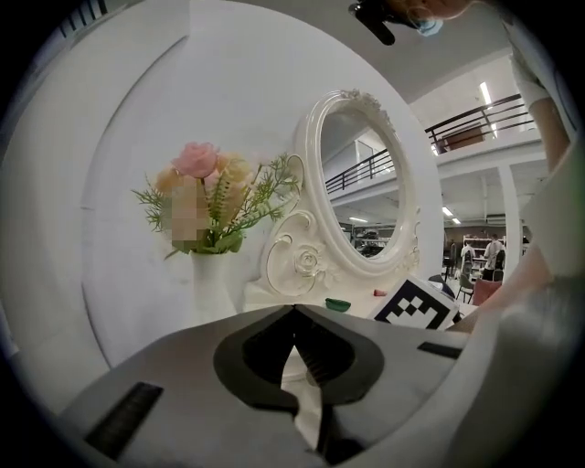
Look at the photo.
Can the camera see the flowers right now? Answer yes or no.
yes
